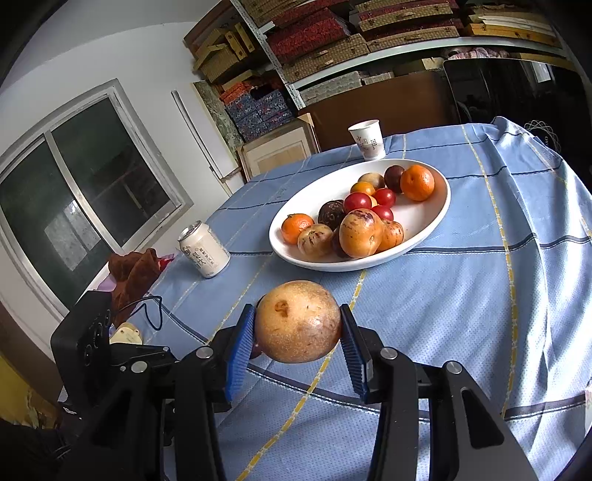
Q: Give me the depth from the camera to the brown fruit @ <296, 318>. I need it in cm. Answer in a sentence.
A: The camera sees the brown fruit @ <296, 318> at a depth of 10.2 centimetres.
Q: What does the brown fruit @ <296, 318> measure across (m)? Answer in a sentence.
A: The brown fruit @ <296, 318> is roughly 0.043 metres across.
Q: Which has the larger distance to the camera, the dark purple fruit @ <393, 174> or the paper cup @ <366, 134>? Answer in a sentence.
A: Comparing the paper cup @ <366, 134> and the dark purple fruit @ <393, 174>, the more distant object is the paper cup.
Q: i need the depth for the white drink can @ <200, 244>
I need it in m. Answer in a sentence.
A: The distance between the lens and the white drink can @ <200, 244> is 0.350 metres.
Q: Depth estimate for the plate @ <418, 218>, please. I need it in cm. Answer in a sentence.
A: In this image, the depth of the plate @ <418, 218> is roughly 25.2 centimetres.
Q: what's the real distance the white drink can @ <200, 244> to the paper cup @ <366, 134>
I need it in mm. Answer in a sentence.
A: The paper cup @ <366, 134> lies at a distance from the white drink can @ <200, 244> of about 396 millimetres.
